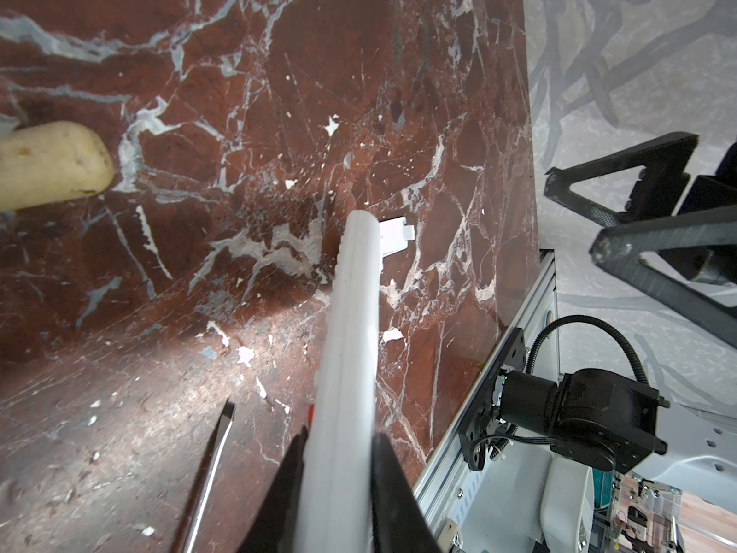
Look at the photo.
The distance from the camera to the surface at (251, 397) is 17.0 centimeters.
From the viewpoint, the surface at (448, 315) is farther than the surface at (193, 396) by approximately 19.2 centimeters.
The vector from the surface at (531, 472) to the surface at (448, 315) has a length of 46.9 centimeters.
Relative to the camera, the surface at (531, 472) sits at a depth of 61.6 centimeters.
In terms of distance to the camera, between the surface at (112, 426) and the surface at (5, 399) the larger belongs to the surface at (112, 426).
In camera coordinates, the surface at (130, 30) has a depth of 11.7 centimeters.
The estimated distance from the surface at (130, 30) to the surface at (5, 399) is 13.9 centimeters.
